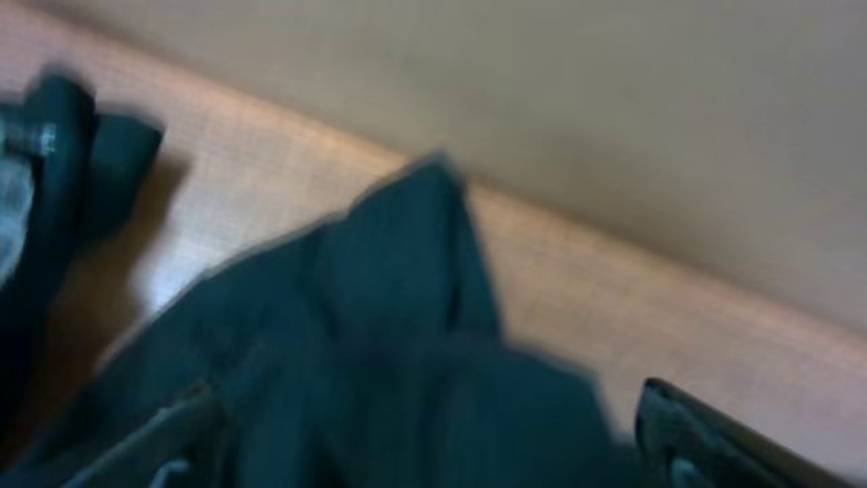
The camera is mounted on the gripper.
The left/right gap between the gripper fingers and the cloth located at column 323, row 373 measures 4.0 centimeters to the left.
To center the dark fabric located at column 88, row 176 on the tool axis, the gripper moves 12.8 centimeters to the left and 2.3 centimeters up.
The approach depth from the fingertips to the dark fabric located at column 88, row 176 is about 8.6 centimeters.
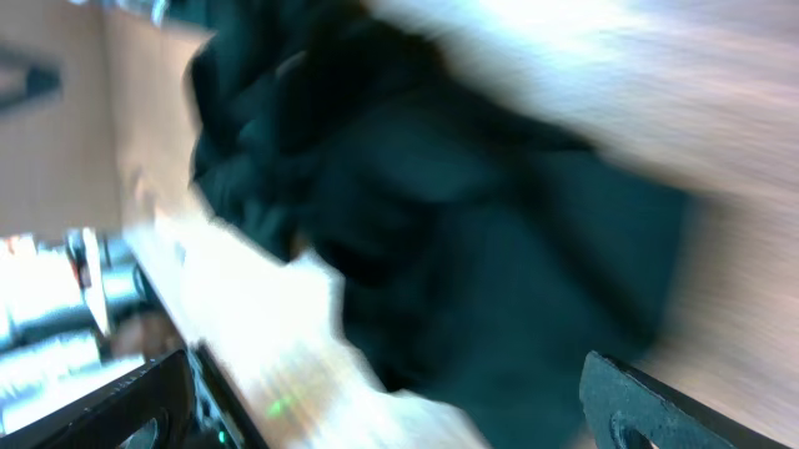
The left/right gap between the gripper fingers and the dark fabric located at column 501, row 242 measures 4.3 centimeters to the right.
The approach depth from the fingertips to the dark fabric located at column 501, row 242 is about 7.8 centimeters.
